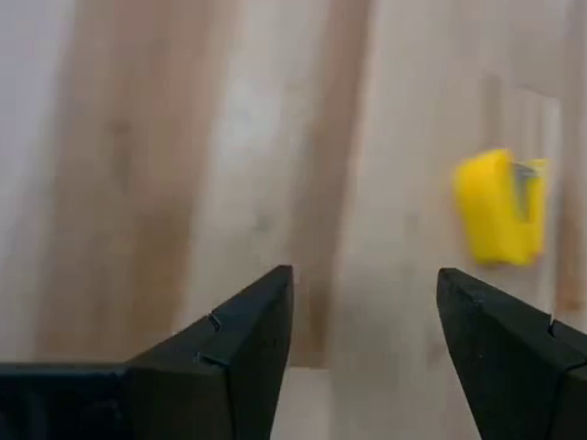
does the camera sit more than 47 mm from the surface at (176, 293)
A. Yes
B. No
A.
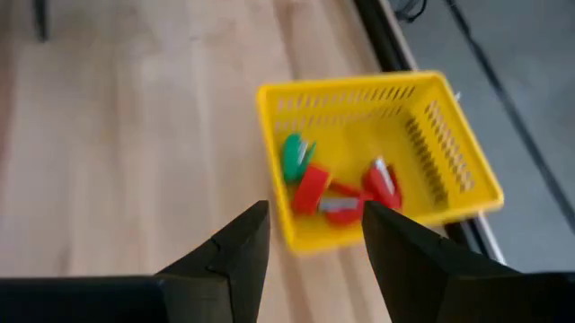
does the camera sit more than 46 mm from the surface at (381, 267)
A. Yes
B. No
A.
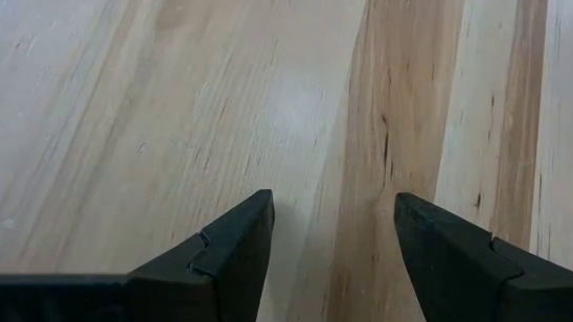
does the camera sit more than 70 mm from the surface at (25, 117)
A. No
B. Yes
B.
